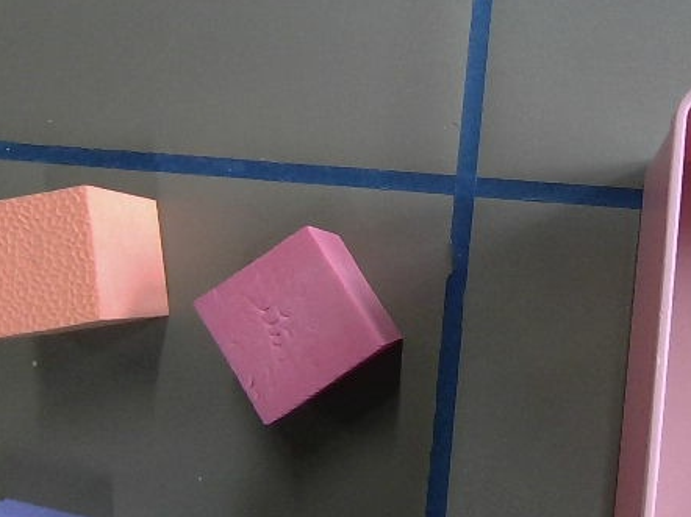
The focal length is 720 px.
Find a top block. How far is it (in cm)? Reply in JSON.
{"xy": [66, 258], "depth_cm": 31.3}
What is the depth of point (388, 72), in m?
0.37
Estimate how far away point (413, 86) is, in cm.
36.8
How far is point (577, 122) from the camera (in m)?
0.36
